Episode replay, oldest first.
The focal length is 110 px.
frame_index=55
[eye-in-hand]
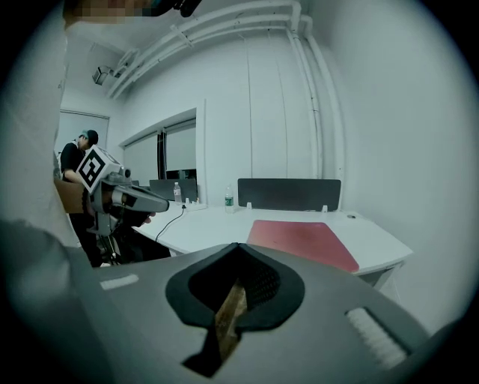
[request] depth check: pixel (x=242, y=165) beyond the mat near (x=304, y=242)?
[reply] yes
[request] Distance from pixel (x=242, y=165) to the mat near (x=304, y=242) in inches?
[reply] Close to 30.4 in.
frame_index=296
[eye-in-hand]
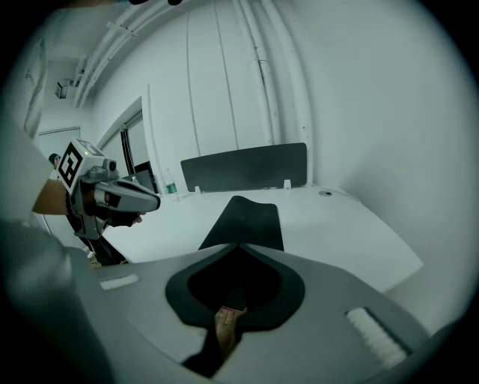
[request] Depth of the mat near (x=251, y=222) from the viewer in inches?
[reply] The camera is 15.1 in from the mat near (x=251, y=222).
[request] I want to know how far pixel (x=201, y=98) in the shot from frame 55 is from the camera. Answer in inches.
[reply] Around 39.5 in.
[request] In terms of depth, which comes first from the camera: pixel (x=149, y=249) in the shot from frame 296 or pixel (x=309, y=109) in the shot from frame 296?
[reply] That's pixel (x=149, y=249) in the shot from frame 296.
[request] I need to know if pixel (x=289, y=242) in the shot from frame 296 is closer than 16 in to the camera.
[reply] yes
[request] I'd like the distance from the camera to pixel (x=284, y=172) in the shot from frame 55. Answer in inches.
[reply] About 36.2 in from the camera.
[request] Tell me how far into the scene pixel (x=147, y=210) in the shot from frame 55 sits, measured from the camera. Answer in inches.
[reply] Estimated at 6.8 in.
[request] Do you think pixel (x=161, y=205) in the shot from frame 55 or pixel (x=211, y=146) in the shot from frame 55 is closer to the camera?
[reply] The nearer one is pixel (x=161, y=205) in the shot from frame 55.
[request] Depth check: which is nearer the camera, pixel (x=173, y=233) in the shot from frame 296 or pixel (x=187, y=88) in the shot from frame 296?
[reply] Pixel (x=173, y=233) in the shot from frame 296, it seems.
